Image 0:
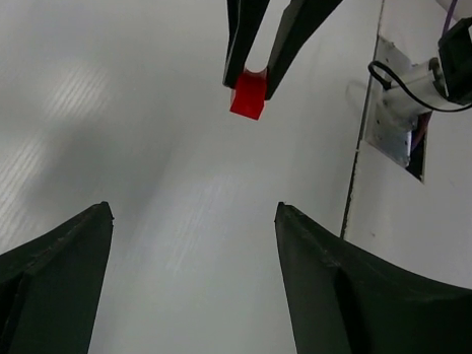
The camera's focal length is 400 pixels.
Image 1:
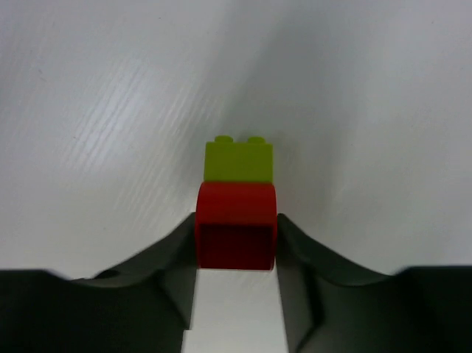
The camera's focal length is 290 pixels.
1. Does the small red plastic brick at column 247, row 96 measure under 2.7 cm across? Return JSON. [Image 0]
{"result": true}
